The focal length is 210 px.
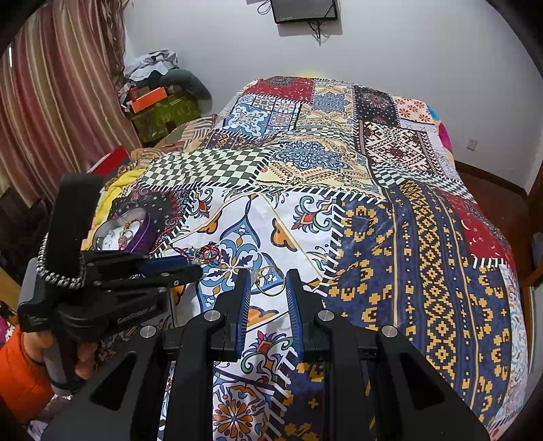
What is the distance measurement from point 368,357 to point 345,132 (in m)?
0.56

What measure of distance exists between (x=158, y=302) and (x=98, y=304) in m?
0.05

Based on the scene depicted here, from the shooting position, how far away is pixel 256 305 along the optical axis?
0.601 feet

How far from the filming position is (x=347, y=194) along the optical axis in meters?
0.23

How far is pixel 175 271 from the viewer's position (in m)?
0.18

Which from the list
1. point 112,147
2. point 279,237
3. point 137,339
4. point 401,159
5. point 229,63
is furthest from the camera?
point 112,147

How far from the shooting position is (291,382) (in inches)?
4.08

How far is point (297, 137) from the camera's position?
40.6cm

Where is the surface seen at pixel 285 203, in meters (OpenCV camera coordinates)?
(0.023, -0.023, 0.232)

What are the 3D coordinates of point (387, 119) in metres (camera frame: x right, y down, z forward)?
(0.366, -0.313, 0.487)

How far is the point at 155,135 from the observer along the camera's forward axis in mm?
1439

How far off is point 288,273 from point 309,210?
0.408 feet

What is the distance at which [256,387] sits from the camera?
0.12 m

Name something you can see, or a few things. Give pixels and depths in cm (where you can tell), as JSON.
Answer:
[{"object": "patchwork bedspread", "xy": [424, 271], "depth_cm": 12.6}, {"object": "lone gold bangle", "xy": [269, 281]}, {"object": "orange sleeve", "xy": [20, 369]}]

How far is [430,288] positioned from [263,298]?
14.6cm

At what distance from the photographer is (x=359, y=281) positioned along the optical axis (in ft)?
0.49

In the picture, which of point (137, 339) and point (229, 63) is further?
point (229, 63)

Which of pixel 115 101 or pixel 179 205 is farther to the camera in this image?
pixel 115 101
